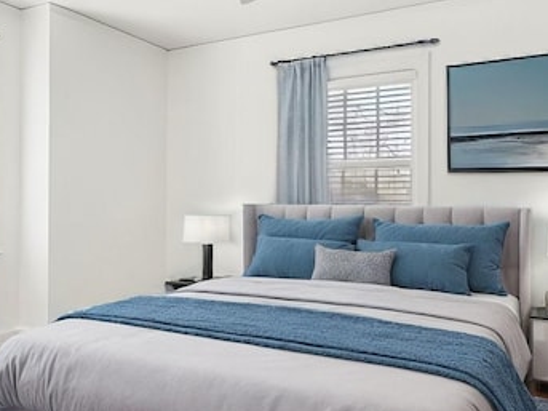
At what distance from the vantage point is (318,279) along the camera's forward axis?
141 inches

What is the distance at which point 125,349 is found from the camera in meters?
2.12

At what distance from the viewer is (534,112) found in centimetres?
381

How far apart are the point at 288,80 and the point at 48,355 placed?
3.15 m

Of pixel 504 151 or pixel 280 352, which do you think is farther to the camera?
pixel 504 151

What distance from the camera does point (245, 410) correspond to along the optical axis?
69.9 inches

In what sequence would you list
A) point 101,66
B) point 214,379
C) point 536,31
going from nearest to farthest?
point 214,379
point 536,31
point 101,66

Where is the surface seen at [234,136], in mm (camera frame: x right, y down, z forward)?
(-377, -632, 4957)

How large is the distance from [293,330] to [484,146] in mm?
2380

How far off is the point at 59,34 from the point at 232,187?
6.35 ft

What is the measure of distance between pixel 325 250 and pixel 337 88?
1.53m

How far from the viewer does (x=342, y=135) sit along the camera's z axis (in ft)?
14.7

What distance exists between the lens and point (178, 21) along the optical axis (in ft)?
14.7

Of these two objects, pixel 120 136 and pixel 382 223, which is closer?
pixel 382 223

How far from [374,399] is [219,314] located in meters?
1.06

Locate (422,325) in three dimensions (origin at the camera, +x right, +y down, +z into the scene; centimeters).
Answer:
(66, 54, 247)

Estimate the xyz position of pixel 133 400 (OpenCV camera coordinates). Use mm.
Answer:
(-523, 722, 1954)

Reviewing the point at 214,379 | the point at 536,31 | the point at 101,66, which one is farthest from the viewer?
the point at 101,66

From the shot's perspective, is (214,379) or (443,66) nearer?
(214,379)

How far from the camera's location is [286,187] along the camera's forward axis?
181 inches

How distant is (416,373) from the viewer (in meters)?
1.85

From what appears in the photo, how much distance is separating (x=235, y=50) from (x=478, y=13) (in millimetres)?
2058

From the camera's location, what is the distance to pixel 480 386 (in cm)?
181
